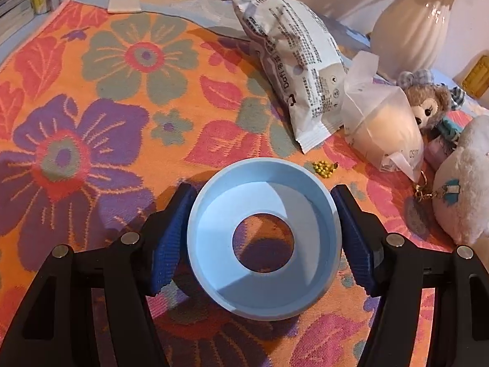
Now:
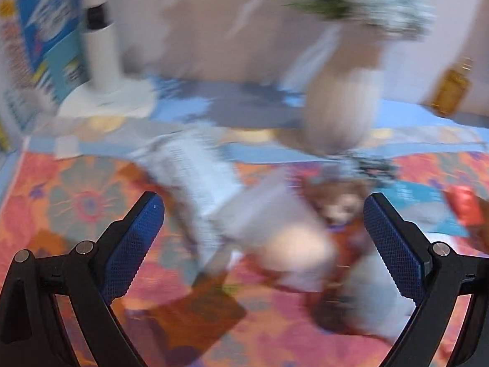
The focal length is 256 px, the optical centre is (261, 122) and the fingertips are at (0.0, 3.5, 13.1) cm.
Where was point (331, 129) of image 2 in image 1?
[408, 51]
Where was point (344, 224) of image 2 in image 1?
[427, 129]
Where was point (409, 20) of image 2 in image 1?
out of view
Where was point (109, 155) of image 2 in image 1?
[178, 16]
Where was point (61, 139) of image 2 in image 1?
out of view
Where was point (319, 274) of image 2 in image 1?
[417, 163]
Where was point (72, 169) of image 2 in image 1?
[128, 21]
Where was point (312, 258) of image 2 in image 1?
[414, 141]
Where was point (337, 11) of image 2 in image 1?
out of view
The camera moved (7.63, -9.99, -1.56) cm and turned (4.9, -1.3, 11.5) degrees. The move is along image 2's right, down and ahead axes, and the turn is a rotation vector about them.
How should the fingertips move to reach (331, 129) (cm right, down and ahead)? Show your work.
Same point in image 1: (408, 51)
Lens distortion: too large to triangulate
Depth: about 26.5 cm
Right of the camera: about 7.5 cm
Down from the camera: about 0.7 cm
From the fingertips = (right, down, depth) - fingertips = (7.5, 0.7, 26.5) - (0.0, 3.5, 13.1) = (7.5, -2.8, 13.4) cm
Between the fingers? no
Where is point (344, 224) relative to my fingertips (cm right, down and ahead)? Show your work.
Same point in image 1: (427, 129)
Lens distortion: too large to triangulate
Depth: about 23.1 cm
Right of the camera: about 8.4 cm
Down from the camera: about 10.2 cm
From the fingertips = (right, down, depth) - fingertips = (8.4, 10.2, 23.1) - (0.0, 3.5, 13.1) = (8.4, 6.7, 10.0) cm
Between the fingers? no
